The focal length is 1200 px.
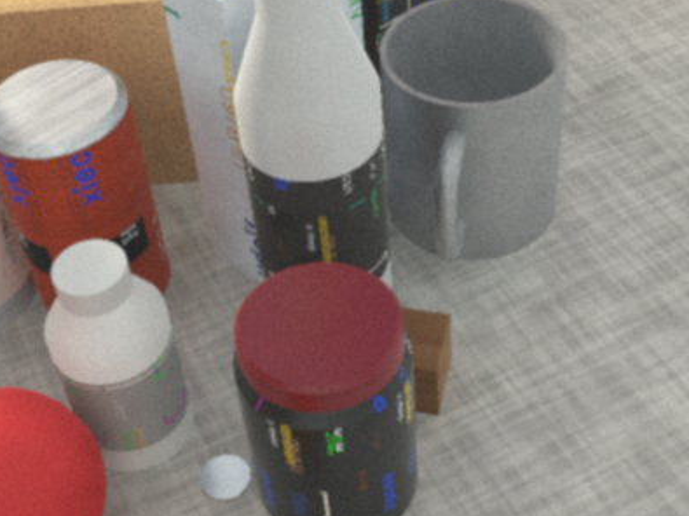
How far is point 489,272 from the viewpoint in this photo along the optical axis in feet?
1.956

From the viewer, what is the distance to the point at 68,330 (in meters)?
0.475

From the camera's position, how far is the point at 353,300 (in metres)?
0.448

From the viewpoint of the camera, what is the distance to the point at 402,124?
1.837 ft

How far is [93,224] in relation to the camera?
531mm

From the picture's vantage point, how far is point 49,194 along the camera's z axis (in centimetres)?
51.4

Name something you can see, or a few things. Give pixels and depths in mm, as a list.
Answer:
- can (74, 168): 506 mm
- bottle (117, 358): 476 mm
- jar (328, 401): 426 mm

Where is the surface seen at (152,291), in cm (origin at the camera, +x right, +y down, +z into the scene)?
(-8.0, 1.4, 49.5)

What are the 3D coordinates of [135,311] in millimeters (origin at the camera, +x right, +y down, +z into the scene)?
(-84, 21, 479)

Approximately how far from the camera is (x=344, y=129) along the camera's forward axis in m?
0.467

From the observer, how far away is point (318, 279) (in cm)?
45.6
